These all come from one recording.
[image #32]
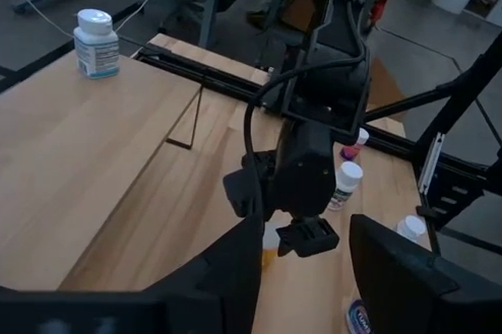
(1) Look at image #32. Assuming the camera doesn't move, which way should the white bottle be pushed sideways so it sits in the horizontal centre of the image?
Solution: Right.
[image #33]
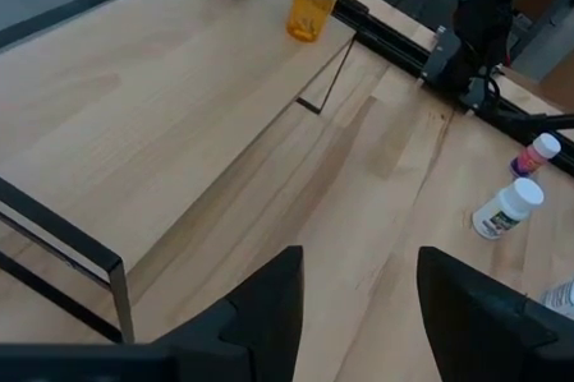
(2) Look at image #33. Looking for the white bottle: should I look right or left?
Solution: Right.
